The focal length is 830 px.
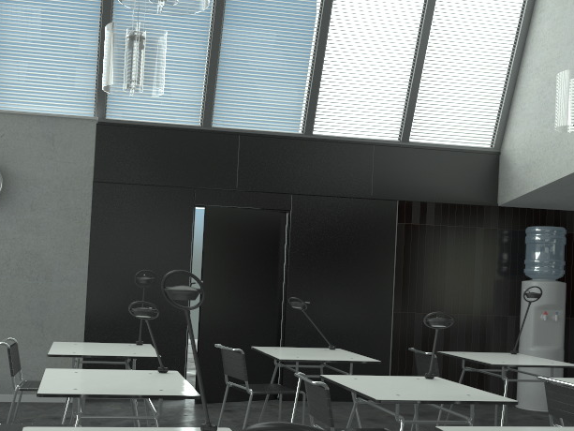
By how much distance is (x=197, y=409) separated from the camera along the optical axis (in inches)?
280

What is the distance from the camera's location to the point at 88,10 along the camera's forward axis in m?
7.36

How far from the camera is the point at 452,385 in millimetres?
4388

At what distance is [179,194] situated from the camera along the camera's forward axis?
772cm

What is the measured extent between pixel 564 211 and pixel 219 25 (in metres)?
3.99

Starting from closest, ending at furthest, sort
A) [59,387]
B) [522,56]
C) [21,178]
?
[59,387]
[21,178]
[522,56]

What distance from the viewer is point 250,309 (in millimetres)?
7762

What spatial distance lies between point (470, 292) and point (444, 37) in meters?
2.50

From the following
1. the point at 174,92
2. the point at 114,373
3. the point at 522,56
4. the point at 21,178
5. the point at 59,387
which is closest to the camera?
the point at 59,387

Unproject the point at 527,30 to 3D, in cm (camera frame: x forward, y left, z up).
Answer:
(827, -232, 178)

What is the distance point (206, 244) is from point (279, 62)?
1847 mm

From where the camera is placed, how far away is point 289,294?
7.92 m

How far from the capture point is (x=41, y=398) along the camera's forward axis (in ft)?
23.3

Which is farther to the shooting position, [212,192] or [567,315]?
[567,315]

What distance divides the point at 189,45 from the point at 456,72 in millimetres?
2617

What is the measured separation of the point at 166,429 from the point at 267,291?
5.11 meters

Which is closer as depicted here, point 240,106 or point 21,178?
point 21,178

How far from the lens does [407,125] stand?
27.1 feet

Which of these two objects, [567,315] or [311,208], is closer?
[311,208]

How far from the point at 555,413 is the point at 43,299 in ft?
14.5

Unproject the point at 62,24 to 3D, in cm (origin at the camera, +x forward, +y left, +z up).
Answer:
(729, 198, 168)

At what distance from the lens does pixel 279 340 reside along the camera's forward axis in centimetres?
795

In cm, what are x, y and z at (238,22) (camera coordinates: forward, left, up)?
(766, 45, 175)
